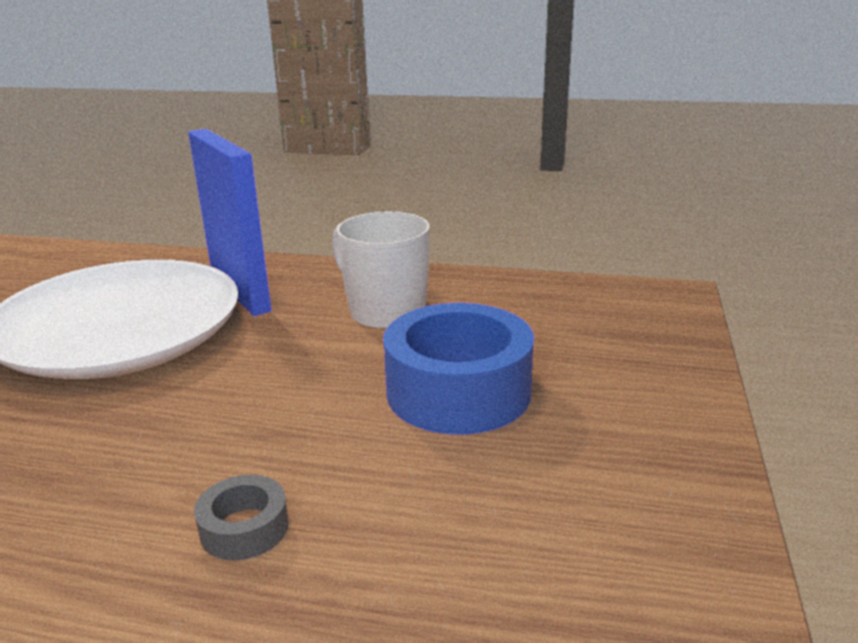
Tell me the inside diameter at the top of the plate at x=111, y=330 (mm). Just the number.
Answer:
197
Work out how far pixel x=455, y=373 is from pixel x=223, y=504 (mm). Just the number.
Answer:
164
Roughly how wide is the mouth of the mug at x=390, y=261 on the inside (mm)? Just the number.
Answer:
76
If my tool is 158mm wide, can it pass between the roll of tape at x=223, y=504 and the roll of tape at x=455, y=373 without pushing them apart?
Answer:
Nope.
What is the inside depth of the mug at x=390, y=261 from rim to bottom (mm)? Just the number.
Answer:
76
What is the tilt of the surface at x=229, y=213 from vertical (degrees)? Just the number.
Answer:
0
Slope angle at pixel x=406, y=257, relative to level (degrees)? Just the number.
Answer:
89
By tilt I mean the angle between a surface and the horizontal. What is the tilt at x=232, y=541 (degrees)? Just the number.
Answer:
90
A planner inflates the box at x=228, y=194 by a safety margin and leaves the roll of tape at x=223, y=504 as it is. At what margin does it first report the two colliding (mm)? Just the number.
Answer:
253
